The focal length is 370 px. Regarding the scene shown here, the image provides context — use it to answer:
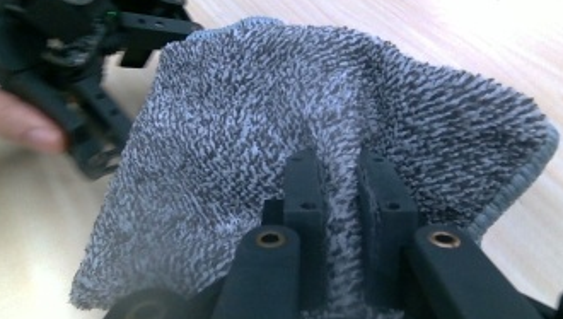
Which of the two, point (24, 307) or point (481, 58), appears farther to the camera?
point (481, 58)

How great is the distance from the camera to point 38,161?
0.258 meters

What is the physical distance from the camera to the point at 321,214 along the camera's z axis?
0.075 meters

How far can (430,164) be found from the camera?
109 millimetres

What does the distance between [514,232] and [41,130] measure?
23.7 centimetres

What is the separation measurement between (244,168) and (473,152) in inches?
2.72

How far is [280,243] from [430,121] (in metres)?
0.070

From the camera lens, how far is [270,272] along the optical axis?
2.42 inches

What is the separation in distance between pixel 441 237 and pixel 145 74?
0.265m

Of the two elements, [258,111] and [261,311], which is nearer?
[261,311]

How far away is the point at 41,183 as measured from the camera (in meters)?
0.248

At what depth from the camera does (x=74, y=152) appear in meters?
0.182

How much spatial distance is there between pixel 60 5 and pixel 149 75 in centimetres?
11.8

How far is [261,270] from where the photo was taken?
0.062m

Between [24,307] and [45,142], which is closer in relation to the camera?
[45,142]

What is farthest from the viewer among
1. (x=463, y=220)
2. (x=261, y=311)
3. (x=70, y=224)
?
(x=70, y=224)

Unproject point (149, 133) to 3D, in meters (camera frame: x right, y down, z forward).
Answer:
(-0.045, -0.009, 0.130)

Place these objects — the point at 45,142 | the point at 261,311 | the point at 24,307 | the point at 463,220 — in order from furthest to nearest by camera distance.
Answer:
1. the point at 24,307
2. the point at 45,142
3. the point at 463,220
4. the point at 261,311

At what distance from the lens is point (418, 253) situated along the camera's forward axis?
6.7cm

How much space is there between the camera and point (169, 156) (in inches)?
4.91

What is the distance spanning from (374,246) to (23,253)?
22.8 centimetres

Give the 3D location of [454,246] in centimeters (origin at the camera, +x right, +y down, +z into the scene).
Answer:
(3.2, 1.6, 6.7)

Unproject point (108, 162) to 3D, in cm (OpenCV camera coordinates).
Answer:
(-8.6, 0.2, 18.8)
